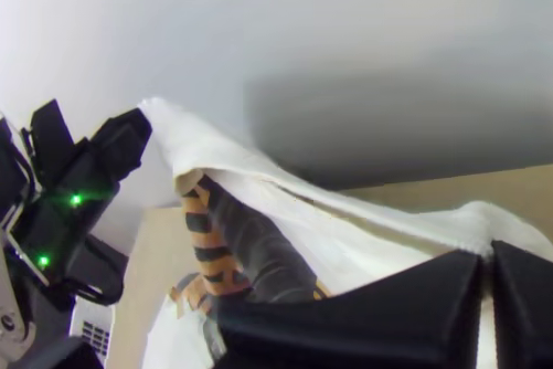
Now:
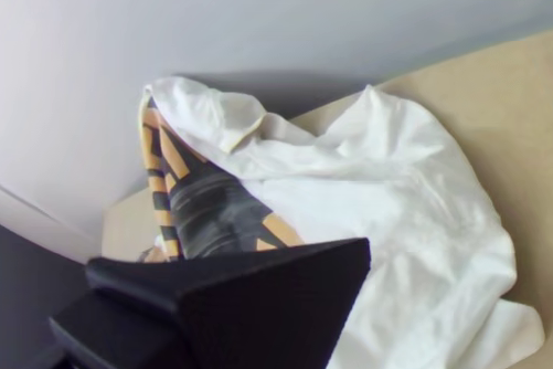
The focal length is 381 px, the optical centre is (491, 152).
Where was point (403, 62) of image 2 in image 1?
[485, 152]
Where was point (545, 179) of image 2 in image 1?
out of view
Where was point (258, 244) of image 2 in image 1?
hidden
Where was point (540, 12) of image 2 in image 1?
out of view
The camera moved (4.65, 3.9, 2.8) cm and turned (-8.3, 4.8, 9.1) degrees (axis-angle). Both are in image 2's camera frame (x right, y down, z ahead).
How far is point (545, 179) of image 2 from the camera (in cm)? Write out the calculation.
Same point in image 1: out of view, so can't triangulate
Depth ≈ 26.5 cm
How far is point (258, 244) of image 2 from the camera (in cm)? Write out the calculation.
Same point in image 1: hidden, so can't triangulate
Depth ≈ 27.9 cm
